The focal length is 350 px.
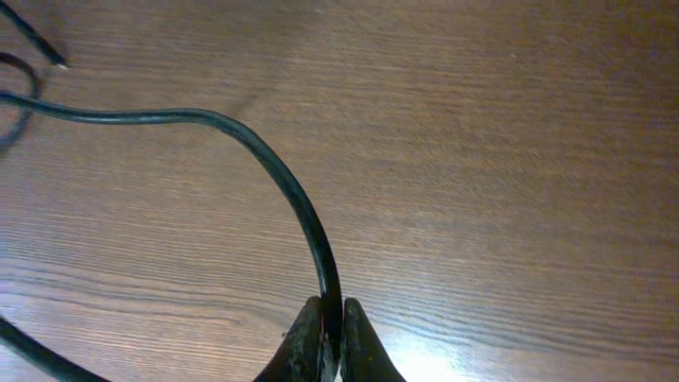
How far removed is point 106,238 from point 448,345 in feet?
0.897

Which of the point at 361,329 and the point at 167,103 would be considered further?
the point at 167,103

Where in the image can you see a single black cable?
[270, 159]

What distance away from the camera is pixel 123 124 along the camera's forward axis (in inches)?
10.24

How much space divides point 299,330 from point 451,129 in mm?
218

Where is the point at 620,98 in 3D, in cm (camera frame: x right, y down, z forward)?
(21.0, -6.8, 25.3)

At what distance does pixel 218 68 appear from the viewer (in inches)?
10.18

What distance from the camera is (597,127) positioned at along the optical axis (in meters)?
0.253

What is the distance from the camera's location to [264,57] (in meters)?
0.258

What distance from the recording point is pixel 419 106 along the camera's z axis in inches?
10.08

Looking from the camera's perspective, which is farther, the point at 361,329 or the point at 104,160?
the point at 104,160

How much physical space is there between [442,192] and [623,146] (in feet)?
0.453

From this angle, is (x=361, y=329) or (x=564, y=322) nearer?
(x=361, y=329)

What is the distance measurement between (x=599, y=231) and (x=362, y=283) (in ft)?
0.596

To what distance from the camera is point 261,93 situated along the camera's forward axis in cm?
25.8

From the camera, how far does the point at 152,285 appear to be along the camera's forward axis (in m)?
0.263

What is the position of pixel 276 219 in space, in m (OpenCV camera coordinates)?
(-0.045, 0.022, 0.260)

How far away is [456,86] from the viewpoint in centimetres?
25.5
